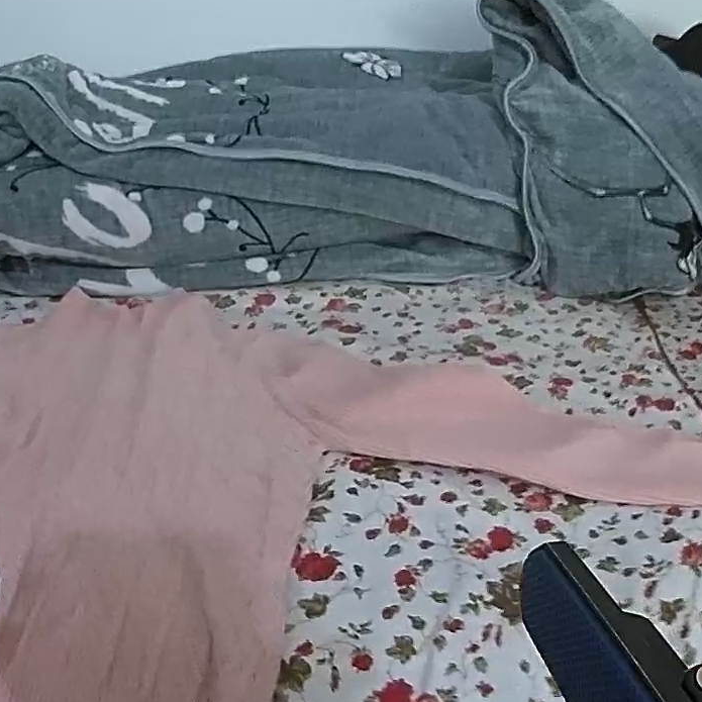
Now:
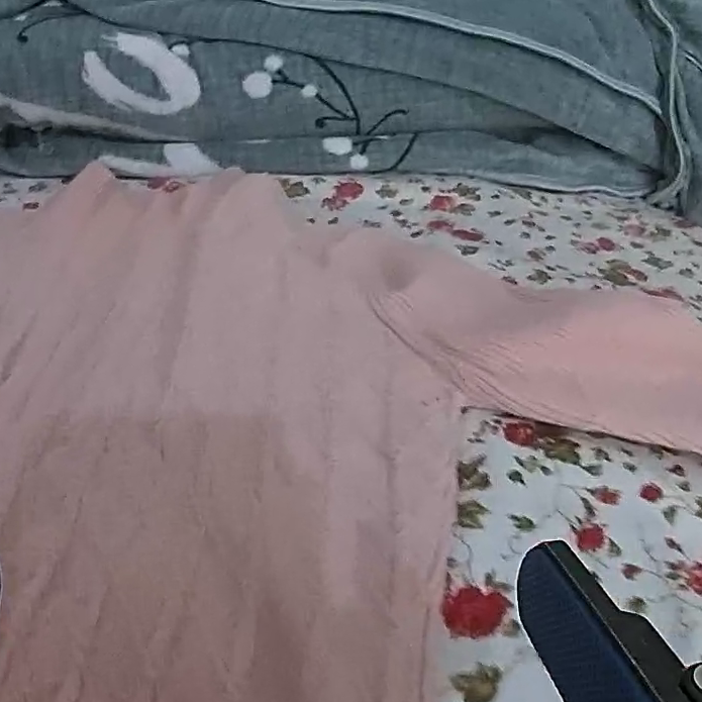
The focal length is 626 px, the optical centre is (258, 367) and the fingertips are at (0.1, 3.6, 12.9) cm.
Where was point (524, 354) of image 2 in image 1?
[367, 414]
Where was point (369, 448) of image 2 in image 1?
[256, 479]
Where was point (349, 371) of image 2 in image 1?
[248, 433]
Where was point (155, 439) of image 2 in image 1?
[125, 483]
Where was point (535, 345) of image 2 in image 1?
[375, 408]
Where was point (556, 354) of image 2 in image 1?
[391, 412]
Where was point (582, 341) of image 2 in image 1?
[410, 402]
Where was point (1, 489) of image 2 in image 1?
[30, 518]
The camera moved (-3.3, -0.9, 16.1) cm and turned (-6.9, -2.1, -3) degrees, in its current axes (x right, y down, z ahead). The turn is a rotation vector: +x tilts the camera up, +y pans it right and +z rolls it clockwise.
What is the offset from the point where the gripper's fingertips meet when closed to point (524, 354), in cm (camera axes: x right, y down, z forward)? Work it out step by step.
Same point in image 1: (367, 414)
Lens distortion: too large to triangulate
Depth ≈ 28.0 cm
Right of the camera ≈ 12.7 cm
Down from the camera ≈ -0.7 cm
From the fingertips = (right, down, depth) - fingertips = (12.7, -0.7, 28.0) - (0.1, 3.6, 12.9) = (12.6, -4.3, 15.1) cm
Is that point where the fingertips would close? no
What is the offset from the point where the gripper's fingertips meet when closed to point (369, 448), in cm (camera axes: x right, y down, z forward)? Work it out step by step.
Same point in image 1: (256, 479)
Lens distortion: small
Corrected for the turn = (256, 479) rotated by (6.9, 2.1, 3) degrees = (275, 403)
Shift in x = 275 - 369 = -94 px
Pixels from centre = 275 - 258 = 17 px
Depth = (focal length · move right - pixels from centre · move ahead) / shift = (626 · (-3.3) - 17 · 16.1) / (-94) = (-2065.8 - 273.7) / (-94) = -2339.5 / (-94) = 24.9 cm
Right of the camera = (x - centre x) · depth / focal length = (369 - 258) · 24.9 / 626 = 4.4 cm
Down from the camera = (y - centre y) · depth / focal length = (448 - 367) · 24.9 / 626 = 3.2 cm
From the fingertips = (right, down, depth) - fingertips = (4.4, 3.2, 24.9) - (0.1, 3.6, 12.9) = (4.3, -0.4, 12.0) cm
Is that point where the fingertips would close? no
